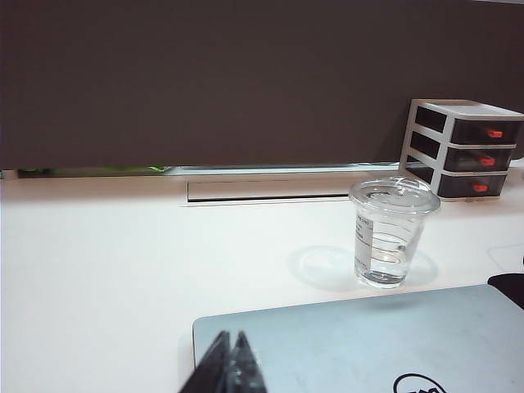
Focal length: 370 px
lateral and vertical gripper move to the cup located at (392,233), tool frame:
13.7cm to the right, then 14.4cm down
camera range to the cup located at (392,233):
39.1cm
